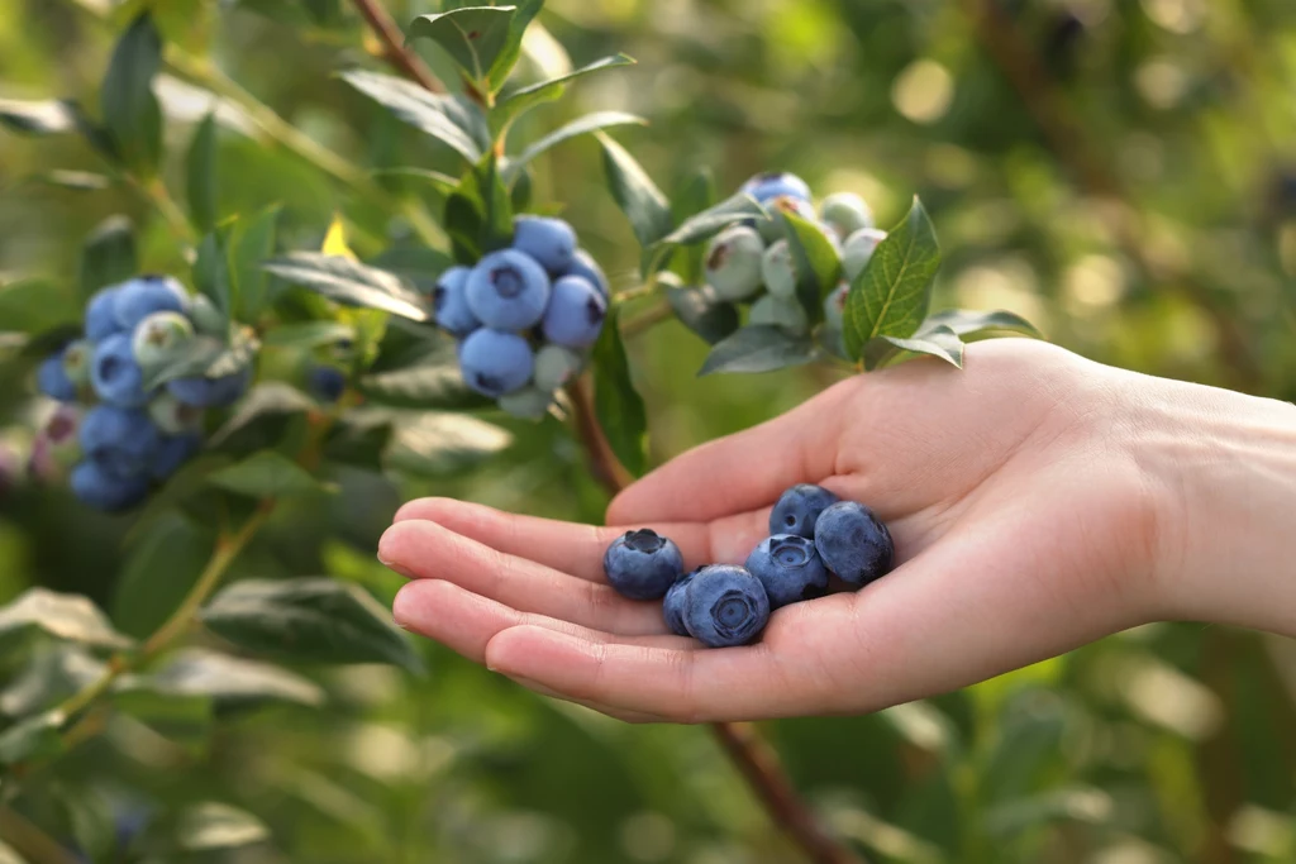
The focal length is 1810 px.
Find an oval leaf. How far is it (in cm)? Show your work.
Position in the image: (309, 623)
Endpoints: (208, 606), (413, 648)
Size in pixels = sqrt((413 - 208)^2 + (648 - 606)^2) = 209 px
Actual size ≈ 4.6 cm
Depth = focal length * actual size / size in pixels = 1810 * 4.6 / 209 = 39.8 cm
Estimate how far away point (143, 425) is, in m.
0.390
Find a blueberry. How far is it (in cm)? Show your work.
Position in the image: (854, 543)
Endpoints: (825, 509), (881, 576)
Size in pixels = sqrt((881 - 825)^2 + (576 - 509)^2) = 87 px
Actual size ≈ 1.8 cm
Depth = focal length * actual size / size in pixels = 1810 * 1.8 / 87 = 37.4 cm
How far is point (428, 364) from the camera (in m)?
0.392
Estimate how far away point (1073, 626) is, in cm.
34.9
